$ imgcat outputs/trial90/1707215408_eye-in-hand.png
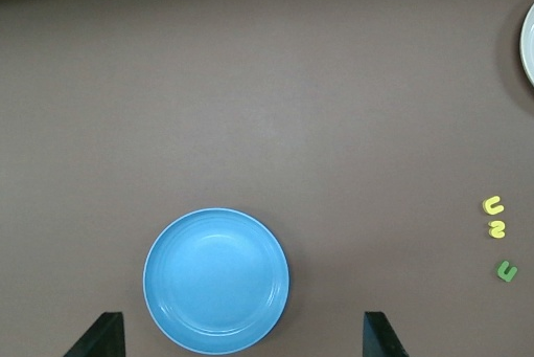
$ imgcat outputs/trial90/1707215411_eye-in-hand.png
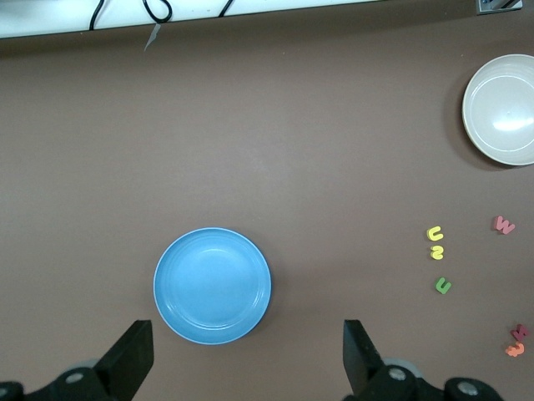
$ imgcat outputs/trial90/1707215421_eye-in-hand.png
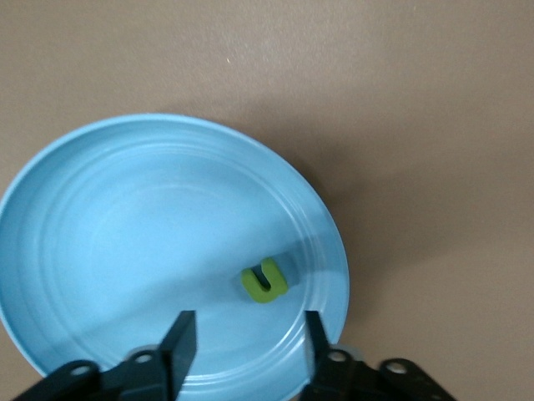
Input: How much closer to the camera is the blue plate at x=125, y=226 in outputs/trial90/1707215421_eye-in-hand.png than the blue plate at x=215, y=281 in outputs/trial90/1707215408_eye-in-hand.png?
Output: 37.6 cm
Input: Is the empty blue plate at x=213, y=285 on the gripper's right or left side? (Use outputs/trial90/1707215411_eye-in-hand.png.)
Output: Left
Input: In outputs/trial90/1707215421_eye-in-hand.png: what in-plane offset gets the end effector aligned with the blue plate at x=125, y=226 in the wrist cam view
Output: 7.5 cm left, 4.6 cm up
